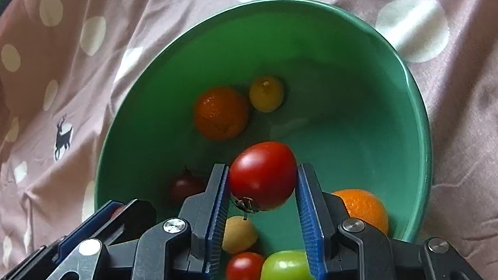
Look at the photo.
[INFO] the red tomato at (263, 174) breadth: 2.8 centimeters
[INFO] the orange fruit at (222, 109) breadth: 4.2 centimeters
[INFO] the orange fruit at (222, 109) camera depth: 20.8 centimeters
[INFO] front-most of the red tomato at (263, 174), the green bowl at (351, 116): The red tomato
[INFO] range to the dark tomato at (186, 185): 20.9 centimeters
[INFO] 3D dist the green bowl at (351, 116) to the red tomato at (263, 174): 9.8 centimeters
